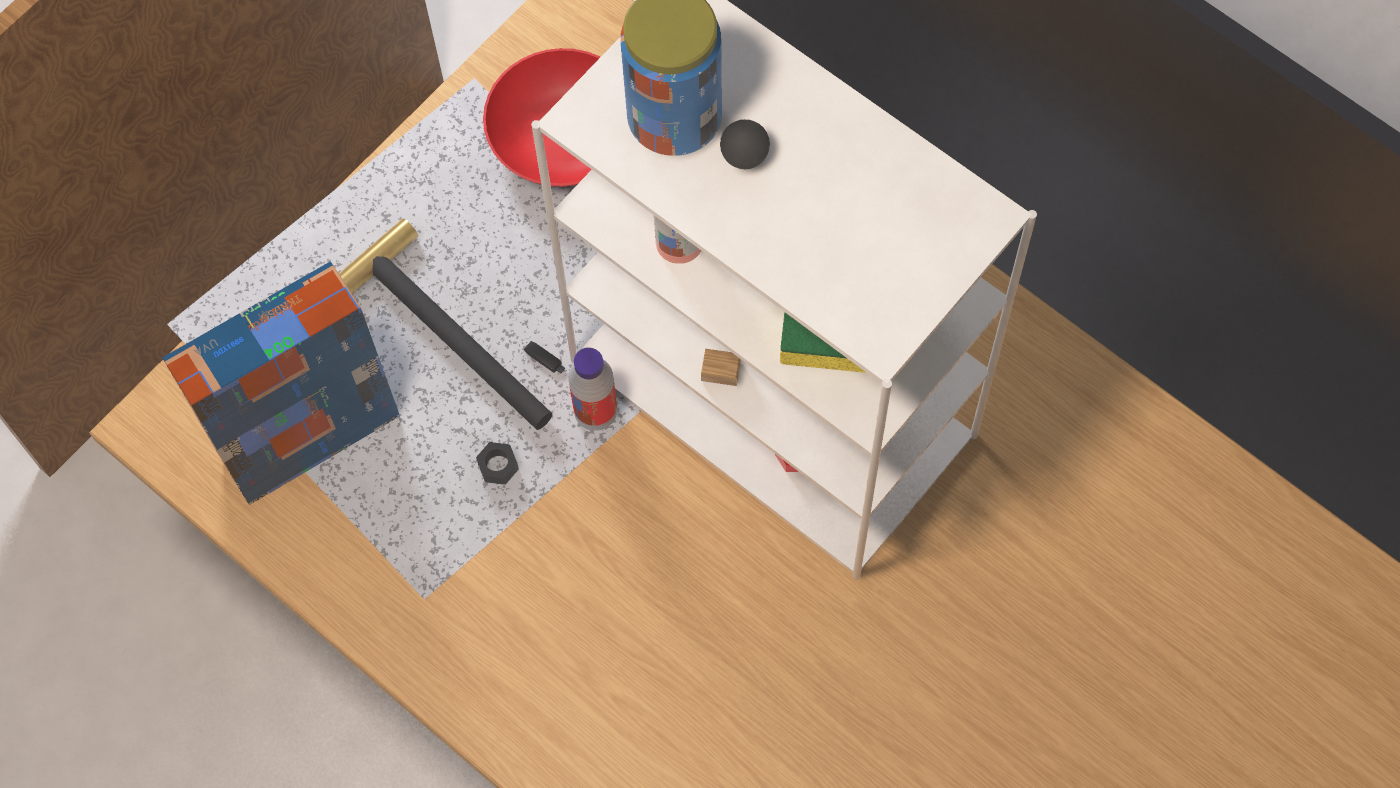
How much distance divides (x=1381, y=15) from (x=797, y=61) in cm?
169.5

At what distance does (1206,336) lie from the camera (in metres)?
2.61

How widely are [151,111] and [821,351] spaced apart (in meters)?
1.10

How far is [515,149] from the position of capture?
8.534ft

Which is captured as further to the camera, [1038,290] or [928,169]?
[1038,290]

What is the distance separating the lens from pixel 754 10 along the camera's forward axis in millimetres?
2775

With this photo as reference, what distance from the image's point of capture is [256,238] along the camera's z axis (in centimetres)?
324.4

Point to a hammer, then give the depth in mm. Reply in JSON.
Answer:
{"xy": [438, 318], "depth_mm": 2508}

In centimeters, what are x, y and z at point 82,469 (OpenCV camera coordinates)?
(-85.1, 10.4, 320.1)

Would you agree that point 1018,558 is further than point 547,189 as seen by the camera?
Yes

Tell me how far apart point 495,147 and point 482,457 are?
14.24 inches

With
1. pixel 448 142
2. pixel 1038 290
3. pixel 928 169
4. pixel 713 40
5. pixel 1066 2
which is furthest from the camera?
pixel 1038 290

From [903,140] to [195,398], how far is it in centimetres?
71.4

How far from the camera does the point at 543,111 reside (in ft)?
8.62

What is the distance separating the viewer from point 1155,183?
2.43m

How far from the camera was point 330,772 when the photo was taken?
9.962ft

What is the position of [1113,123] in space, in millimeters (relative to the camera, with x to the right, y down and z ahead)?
(426, -279, 2394)

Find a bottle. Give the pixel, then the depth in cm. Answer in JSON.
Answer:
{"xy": [592, 390], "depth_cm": 238.9}

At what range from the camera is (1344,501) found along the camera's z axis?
2679 millimetres
